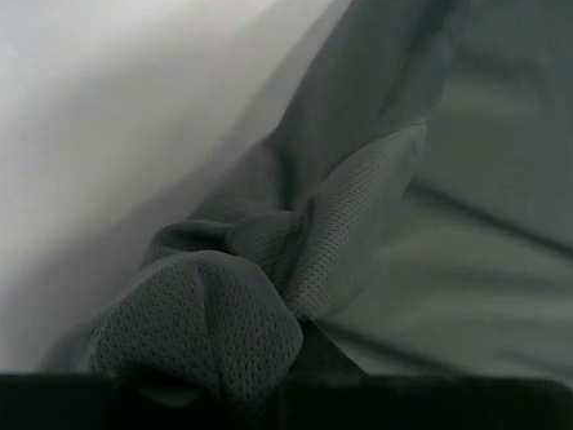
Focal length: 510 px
* **nearest pick (point (301, 115), point (58, 57)):** Point (58, 57).
* **camera proximity point (442, 302) vs point (138, 66):** Point (138, 66).
* **closer to viewer point (435, 41) vs point (27, 171):** Point (27, 171).
* **point (142, 93) depth value:** 158 mm.
* **Distance (point (442, 302), point (435, 41)):** 117 mm.
